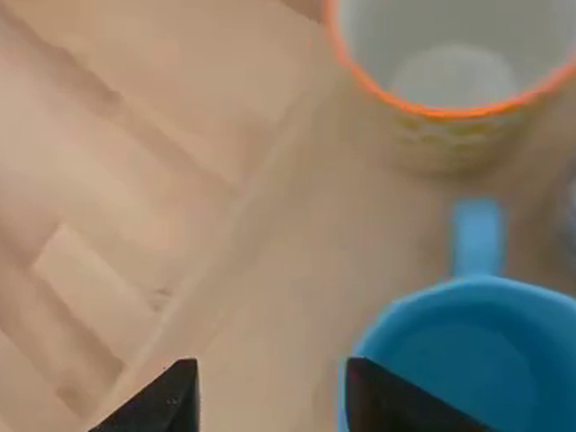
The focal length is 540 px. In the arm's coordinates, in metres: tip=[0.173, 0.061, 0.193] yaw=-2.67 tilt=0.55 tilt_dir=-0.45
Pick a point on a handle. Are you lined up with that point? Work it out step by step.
Handle: at (475, 214)
Where the gripper would land: (376, 347)
Gap right in the image ≈ 0.044 m
Gap up in the image ≈ 0.049 m
Image right, in the arm's axes = (cos(yaw), sin(yaw)) = (cos(-2.67), sin(-2.67)) = (-0.891, -0.454)
Image up, in the arm's axes = (-sin(yaw), cos(yaw)) = (0.454, -0.891)
Move = gap right × image right + gap up × image up = 0.044 × (-0.891, -0.454) + 0.049 × (0.454, -0.891) = (-0.017, -0.064) m
Goal = tip + move = (0.173, 0.061) + (-0.017, -0.064) = (0.156, -0.003) m
Distance to move = √((-0.017)² + (-0.064)²) = 0.066 m
Lined up (within 0.02 m)? 0.066 ≥ 0.02, so no
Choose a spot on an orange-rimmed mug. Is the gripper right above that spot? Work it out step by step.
Orange-rimmed mug: at (460, 52)
Where the gripper would land: (376, 347)
Gap right in the image ≈ 0.046 m
Gap up in the image ≈ 0.146 m
Image right, in the arm's axes = (cos(yaw), sin(yaw)) = (cos(-2.67), sin(-2.67)) = (-0.891, -0.454)
Image up, in the arm's axes = (-sin(yaw), cos(yaw)) = (0.454, -0.891)
Move = gap right × image right + gap up × image up = 0.046 × (-0.891, -0.454) + 0.146 × (0.454, -0.891) = (0.025, -0.151) m
Goal = tip + move = (0.173, 0.061) + (0.025, -0.151) = (0.198, -0.090) m
Distance to move = √(0.025² + (-0.151)²) = 0.153 m
Lined up (within 0.02 m)? 0.153 ≥ 0.02, so no
